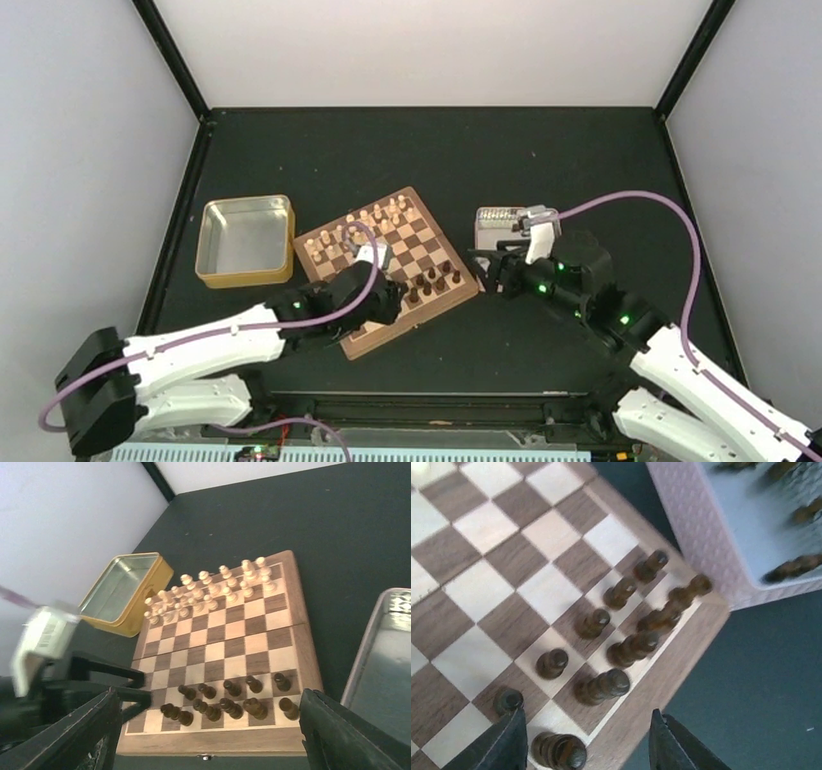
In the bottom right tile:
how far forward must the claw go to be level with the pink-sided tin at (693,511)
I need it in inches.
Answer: 7.7 inches
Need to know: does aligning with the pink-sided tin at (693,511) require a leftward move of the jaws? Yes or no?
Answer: No
